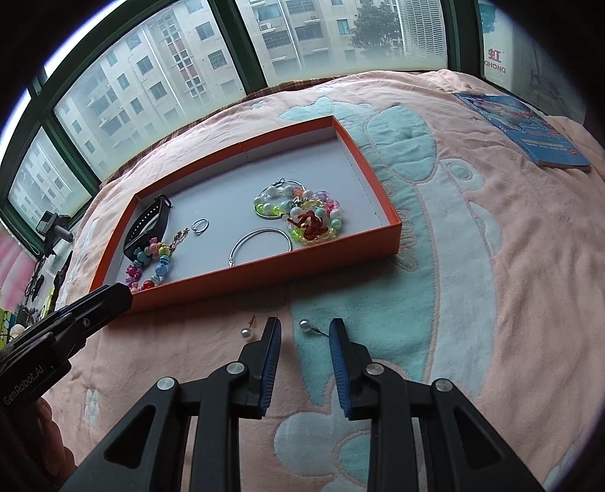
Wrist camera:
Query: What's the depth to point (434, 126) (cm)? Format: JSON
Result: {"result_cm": 22.8}
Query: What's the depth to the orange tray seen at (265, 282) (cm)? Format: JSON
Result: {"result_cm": 14.9}
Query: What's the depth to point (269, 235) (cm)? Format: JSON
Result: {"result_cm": 18.1}
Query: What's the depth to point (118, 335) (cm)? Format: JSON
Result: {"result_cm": 16.4}
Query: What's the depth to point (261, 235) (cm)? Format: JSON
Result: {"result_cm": 18.4}
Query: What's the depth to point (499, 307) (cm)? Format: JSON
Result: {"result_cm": 10.1}
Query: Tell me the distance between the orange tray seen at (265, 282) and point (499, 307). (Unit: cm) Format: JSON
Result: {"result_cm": 15.1}
